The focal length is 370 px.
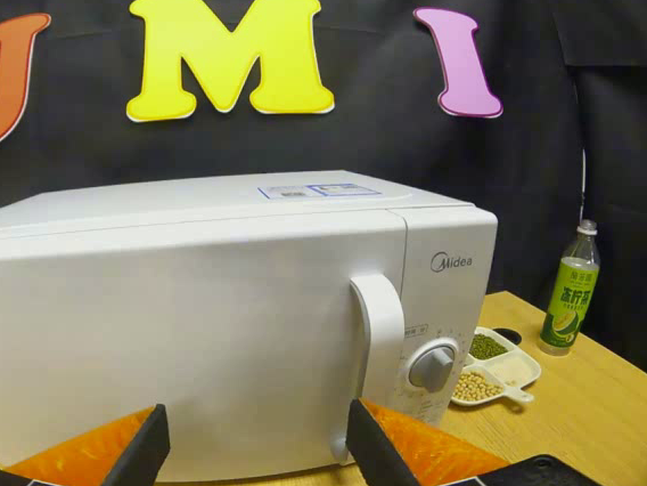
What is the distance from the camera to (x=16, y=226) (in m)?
0.16

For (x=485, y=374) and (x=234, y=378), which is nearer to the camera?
(x=234, y=378)

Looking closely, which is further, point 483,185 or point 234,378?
point 483,185

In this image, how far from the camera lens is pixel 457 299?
0.22m

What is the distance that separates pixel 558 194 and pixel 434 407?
740 millimetres

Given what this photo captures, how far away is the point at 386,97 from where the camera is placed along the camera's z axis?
592 millimetres

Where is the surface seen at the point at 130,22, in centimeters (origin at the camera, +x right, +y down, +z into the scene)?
(-28.7, -41.2, 42.2)

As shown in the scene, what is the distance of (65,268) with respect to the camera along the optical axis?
136 mm

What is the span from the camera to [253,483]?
0.23 meters

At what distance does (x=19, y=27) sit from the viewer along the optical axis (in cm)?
33.5

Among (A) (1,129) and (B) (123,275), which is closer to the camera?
(B) (123,275)

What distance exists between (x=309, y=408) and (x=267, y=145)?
0.46 meters

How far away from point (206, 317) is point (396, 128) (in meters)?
0.55

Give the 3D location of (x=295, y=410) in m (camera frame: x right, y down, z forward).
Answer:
(-0.014, 0.119, 0.206)

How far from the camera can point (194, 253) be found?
15.5 cm

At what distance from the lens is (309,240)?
17.4cm

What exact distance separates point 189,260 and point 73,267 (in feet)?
0.18
